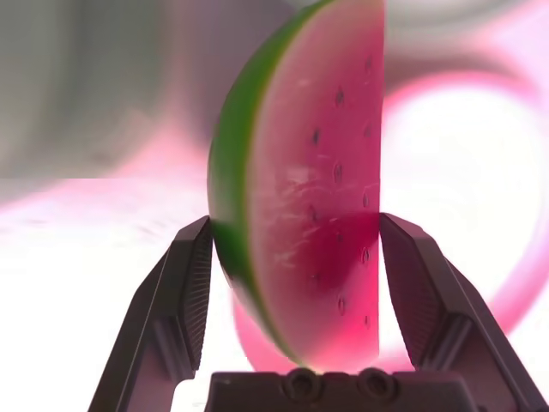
What's the distance from my viewpoint to the surface at (456, 313)?
Answer: 3.2in
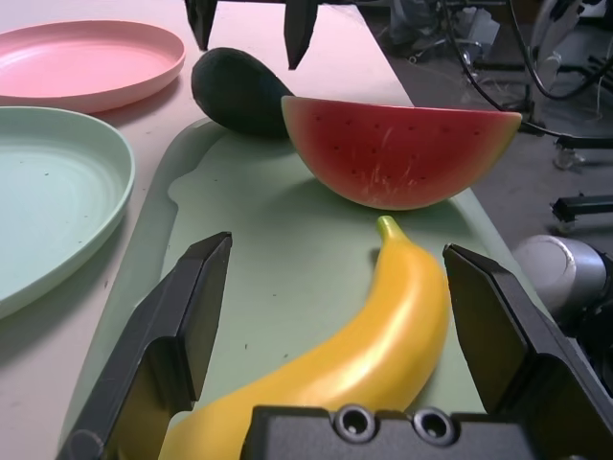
What's the distance from my viewpoint to the surface at (452, 405)?
Answer: 6.2in
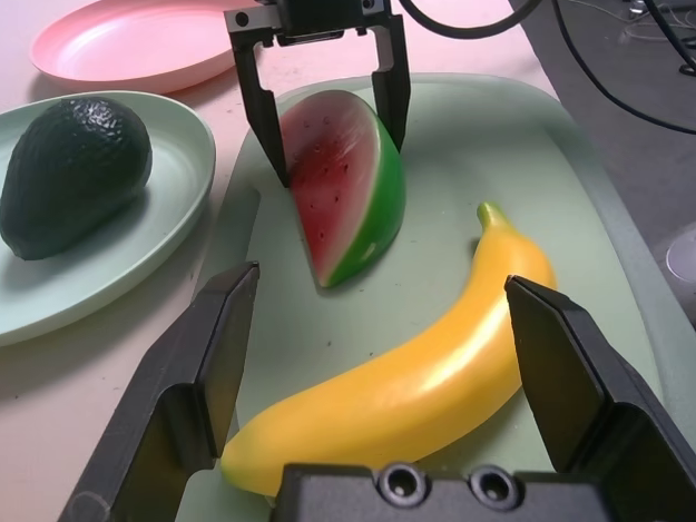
What's the distance from my viewpoint to the surface at (252, 212)?
Answer: 9.8in
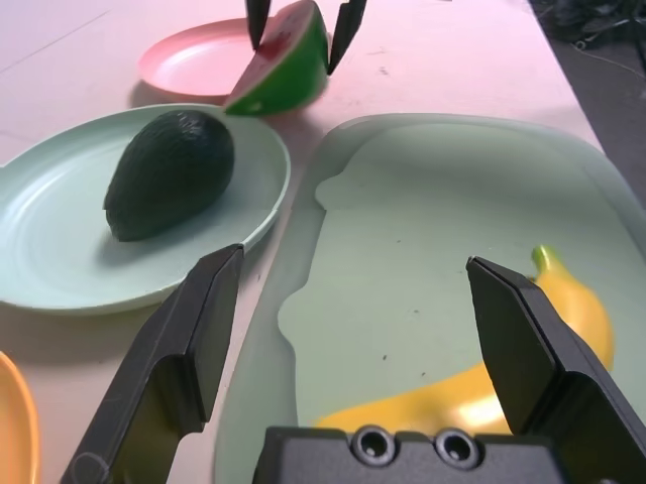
What's the distance from my viewpoint to the surface at (22, 420)?
Answer: 6.4in
